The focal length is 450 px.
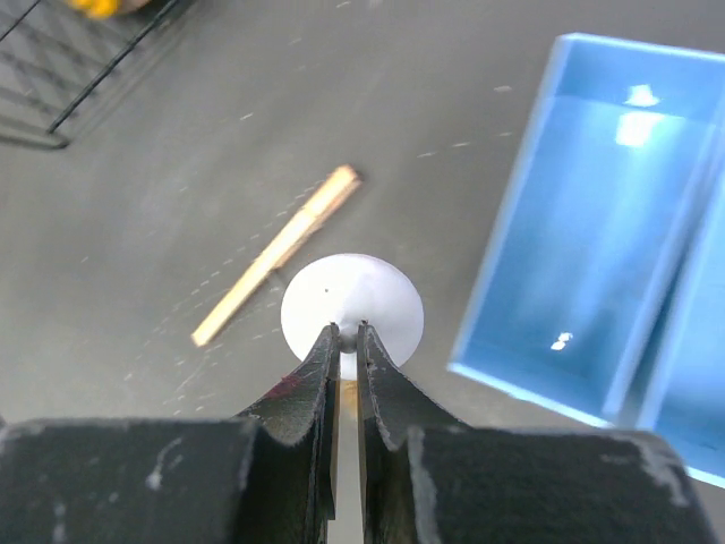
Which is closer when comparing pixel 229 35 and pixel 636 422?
pixel 636 422

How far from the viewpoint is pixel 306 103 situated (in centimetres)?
32.1

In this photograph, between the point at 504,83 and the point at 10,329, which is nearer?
the point at 504,83

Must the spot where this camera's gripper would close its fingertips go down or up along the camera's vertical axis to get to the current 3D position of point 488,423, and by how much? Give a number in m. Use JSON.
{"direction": "down", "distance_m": 0.075}

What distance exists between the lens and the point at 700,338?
0.246 metres

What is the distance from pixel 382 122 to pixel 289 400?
0.256 meters

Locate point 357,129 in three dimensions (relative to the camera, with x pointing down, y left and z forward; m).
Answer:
(-0.102, 0.003, 0.310)

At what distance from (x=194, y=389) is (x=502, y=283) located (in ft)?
0.828

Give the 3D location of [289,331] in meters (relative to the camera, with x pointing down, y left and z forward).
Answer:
(0.020, 0.026, 0.162)

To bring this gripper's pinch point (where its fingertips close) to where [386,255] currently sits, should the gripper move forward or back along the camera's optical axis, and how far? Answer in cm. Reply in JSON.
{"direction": "forward", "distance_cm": 15.6}

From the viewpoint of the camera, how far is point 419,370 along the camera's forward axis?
30.0 centimetres

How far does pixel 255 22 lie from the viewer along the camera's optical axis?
333 mm

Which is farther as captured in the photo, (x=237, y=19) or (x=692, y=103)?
(x=237, y=19)

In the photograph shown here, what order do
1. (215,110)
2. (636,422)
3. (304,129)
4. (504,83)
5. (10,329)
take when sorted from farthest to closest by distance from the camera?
(10,329)
(215,110)
(304,129)
(504,83)
(636,422)

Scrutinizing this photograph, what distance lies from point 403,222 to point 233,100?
16.6 centimetres

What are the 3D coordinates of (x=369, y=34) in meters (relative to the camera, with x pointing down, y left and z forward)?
(-0.167, -0.005, 0.306)

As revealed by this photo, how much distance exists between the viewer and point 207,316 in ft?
1.154

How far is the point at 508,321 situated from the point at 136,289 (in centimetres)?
29.9

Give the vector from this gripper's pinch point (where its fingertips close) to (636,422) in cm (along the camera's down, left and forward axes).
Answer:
(4.9, -13.4, 6.0)

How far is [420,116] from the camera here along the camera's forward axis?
0.970 feet

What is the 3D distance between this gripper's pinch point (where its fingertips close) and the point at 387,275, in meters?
0.024

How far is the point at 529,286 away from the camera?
27.3 centimetres

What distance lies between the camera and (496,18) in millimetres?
280

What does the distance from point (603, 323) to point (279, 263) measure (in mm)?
214

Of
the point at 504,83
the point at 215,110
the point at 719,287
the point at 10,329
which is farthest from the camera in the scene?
the point at 10,329

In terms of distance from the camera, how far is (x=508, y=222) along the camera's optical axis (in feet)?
0.705

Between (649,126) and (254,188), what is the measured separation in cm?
26.1
